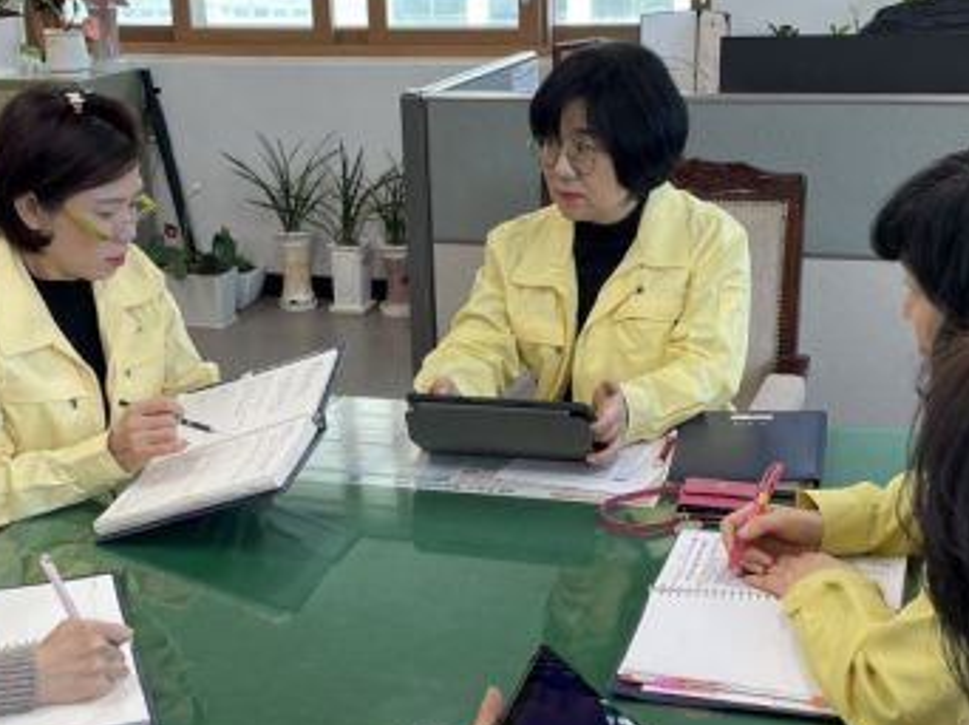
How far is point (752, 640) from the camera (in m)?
1.28
